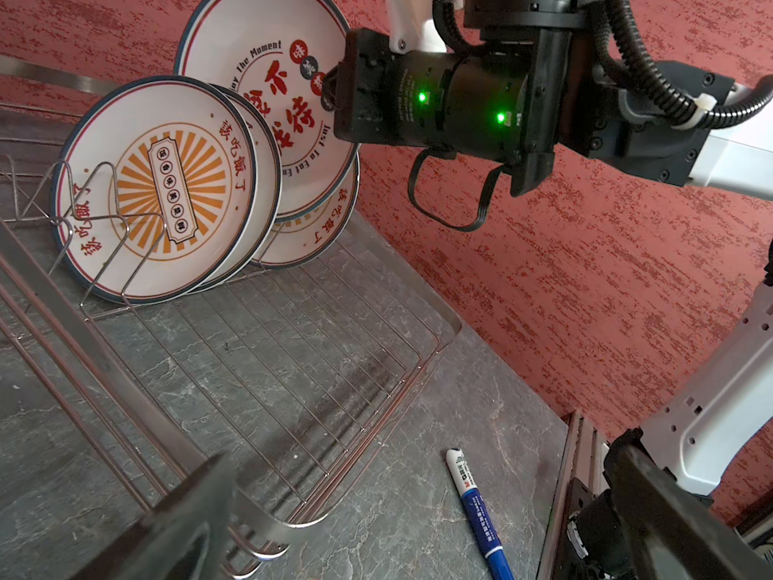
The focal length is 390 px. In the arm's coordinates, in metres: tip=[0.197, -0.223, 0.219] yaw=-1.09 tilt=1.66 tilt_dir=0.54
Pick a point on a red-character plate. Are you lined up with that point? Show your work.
Red-character plate: pixel (260, 49)
Spot straight below the gripper: below the picture
Offset right in the picture ≈ -0.213 m
Offset up in the picture ≈ 0.388 m
Picture right, in the arm's axes = (cos(yaw), sin(yaw)) = (cos(-1.09), sin(-1.09)) = (0.462, -0.887)
Picture up, in the arm's axes = (-sin(yaw), cos(yaw)) = (0.887, 0.462)
Move = offset right · picture right + offset up · picture up = -0.213 · (0.462, -0.887) + 0.388 · (0.887, 0.462) = (0.246, 0.368) m
New position = tip + move = (0.197, -0.223) + (0.246, 0.368) = (0.443, 0.145) m
Length of the move = √(0.246² + 0.368²) = 0.443 m
Lined up (within 0.02 m)? 0.443 ≥ 0.02, so no
